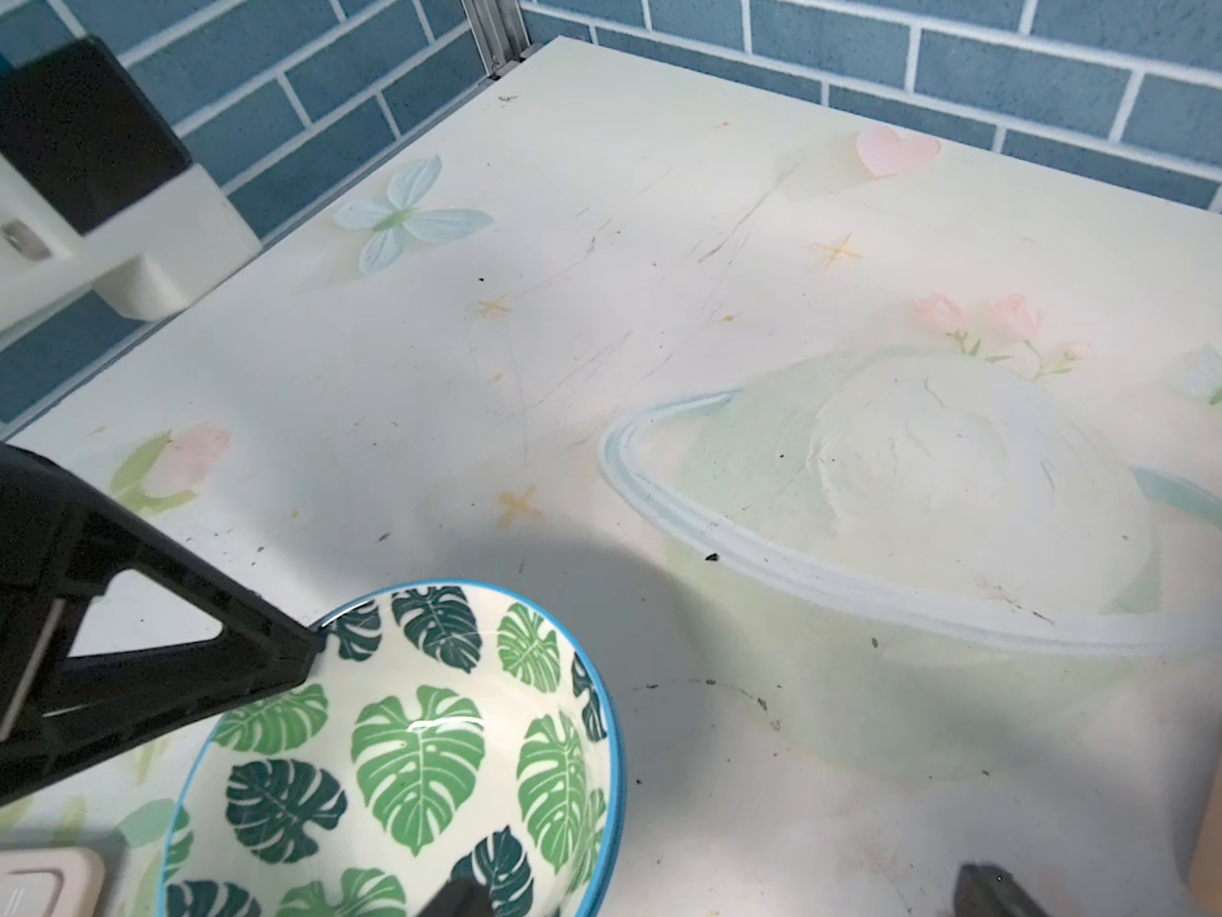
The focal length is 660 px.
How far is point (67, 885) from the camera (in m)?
0.229
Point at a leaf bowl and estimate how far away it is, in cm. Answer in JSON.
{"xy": [434, 766], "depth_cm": 22.2}
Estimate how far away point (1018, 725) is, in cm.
23.1
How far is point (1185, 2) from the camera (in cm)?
31.9
